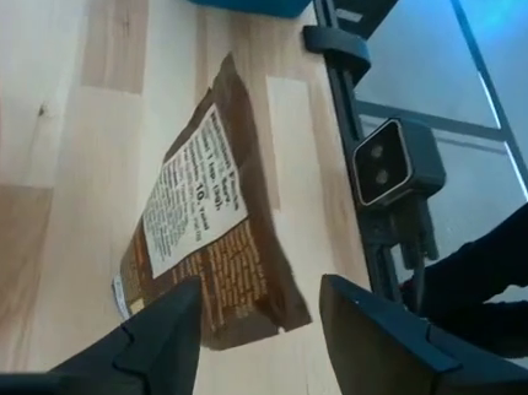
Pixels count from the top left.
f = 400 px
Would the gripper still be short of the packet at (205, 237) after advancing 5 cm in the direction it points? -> no
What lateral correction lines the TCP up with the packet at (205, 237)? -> 2 cm to the left
